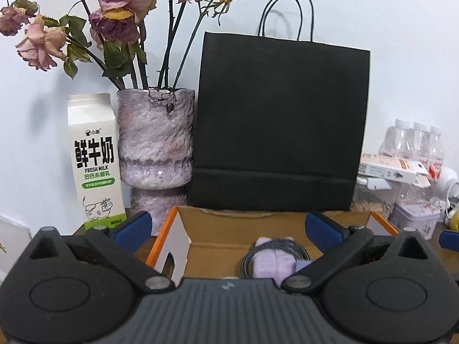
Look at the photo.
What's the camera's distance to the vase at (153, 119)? Its depth is about 31.4 centimetres.
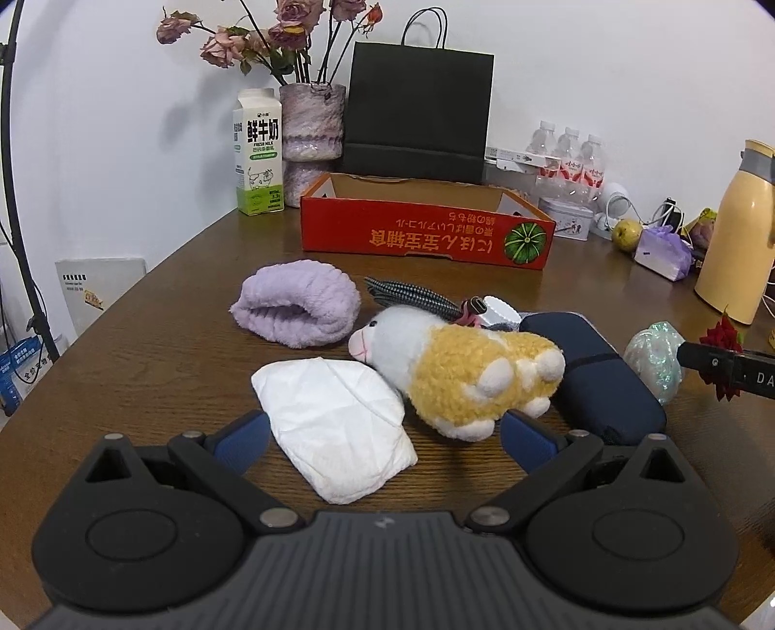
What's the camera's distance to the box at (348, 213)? Its depth is about 41.2 centimetres.
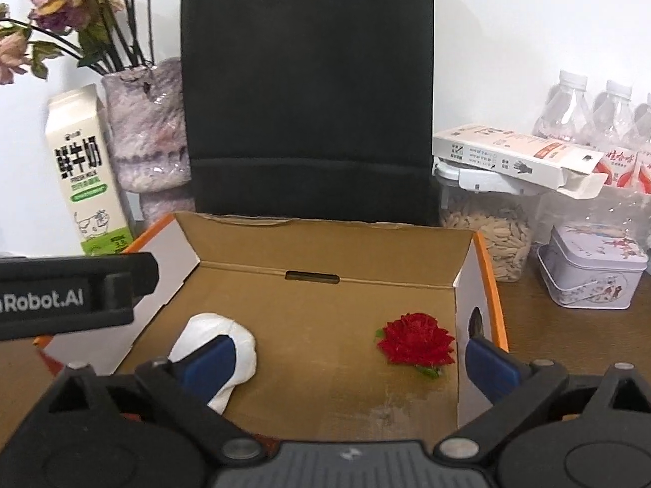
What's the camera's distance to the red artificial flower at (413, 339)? Its depth is about 26.9 centimetres.
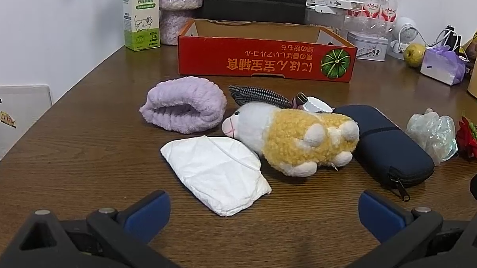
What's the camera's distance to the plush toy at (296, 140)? Its depth is about 24.6 centimetres.
